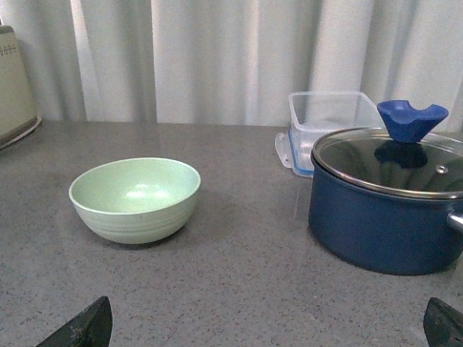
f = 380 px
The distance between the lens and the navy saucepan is 0.32 metres.
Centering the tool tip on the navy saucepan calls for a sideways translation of 0.13 metres right.
